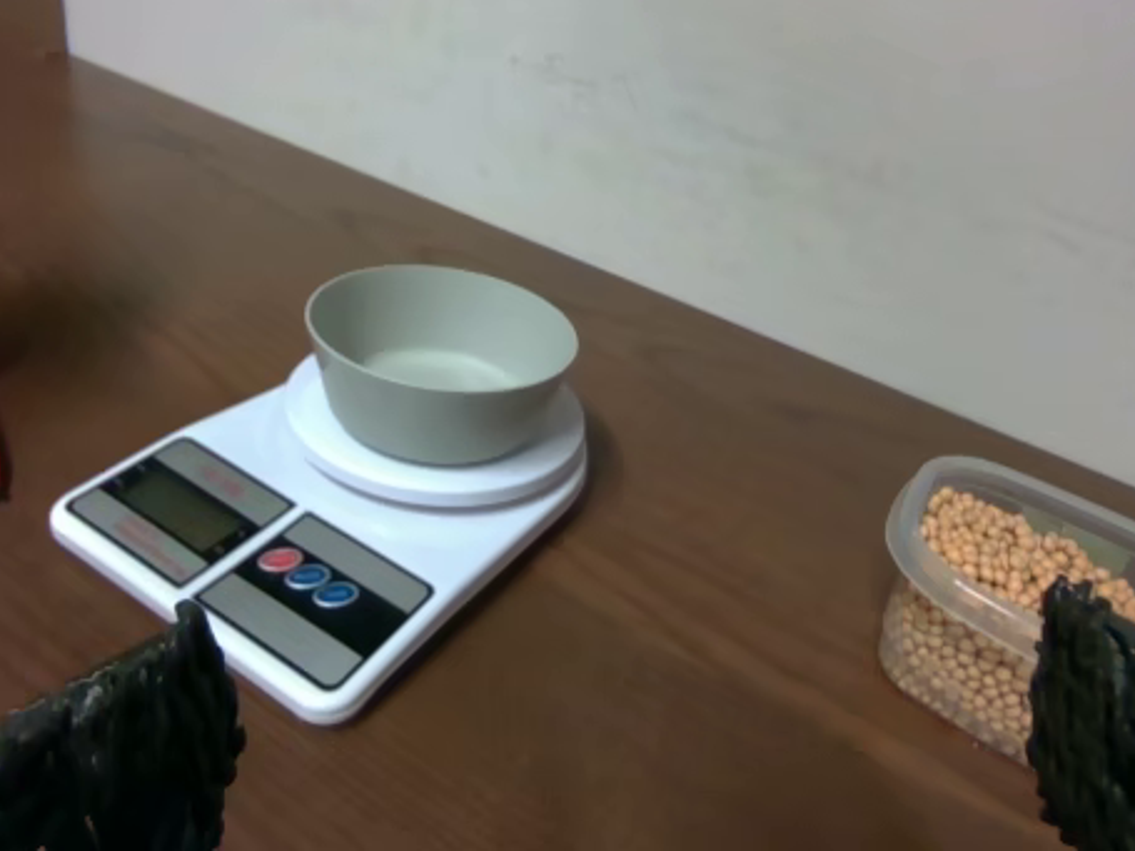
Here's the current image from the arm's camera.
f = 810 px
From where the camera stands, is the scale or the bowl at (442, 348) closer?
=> scale
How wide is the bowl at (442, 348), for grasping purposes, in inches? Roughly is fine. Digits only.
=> 4
